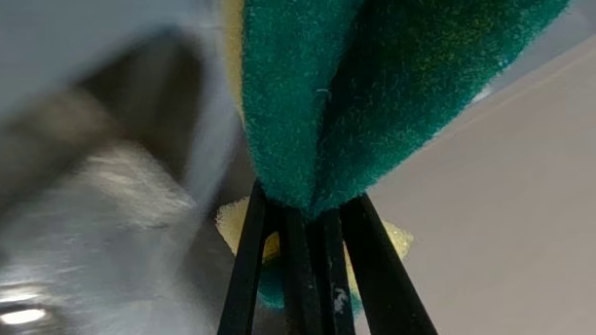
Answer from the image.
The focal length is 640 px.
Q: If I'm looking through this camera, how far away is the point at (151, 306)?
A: About 0.689 meters
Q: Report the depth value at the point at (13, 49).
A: About 0.504 meters
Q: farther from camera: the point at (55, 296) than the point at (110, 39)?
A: Yes
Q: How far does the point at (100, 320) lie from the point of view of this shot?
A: About 0.660 meters
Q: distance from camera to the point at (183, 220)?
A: About 0.746 meters
